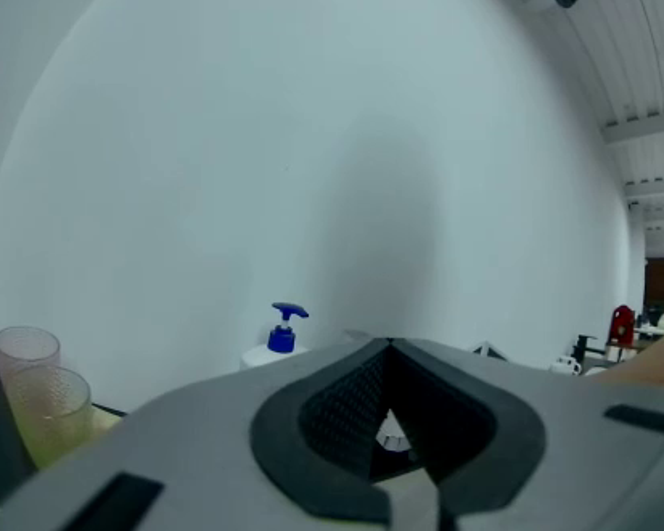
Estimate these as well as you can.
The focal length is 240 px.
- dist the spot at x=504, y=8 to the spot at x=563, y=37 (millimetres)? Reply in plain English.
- About 999 mm apart.
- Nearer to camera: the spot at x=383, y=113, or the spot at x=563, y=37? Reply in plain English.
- the spot at x=383, y=113
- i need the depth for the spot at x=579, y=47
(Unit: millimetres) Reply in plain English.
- 696 mm, roughly.
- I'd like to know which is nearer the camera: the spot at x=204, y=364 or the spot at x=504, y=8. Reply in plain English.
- The spot at x=204, y=364, it seems.
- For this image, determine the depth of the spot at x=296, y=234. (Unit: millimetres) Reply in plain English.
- Estimated at 353 mm.
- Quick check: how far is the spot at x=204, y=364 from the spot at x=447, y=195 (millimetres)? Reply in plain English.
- 514 mm or so.
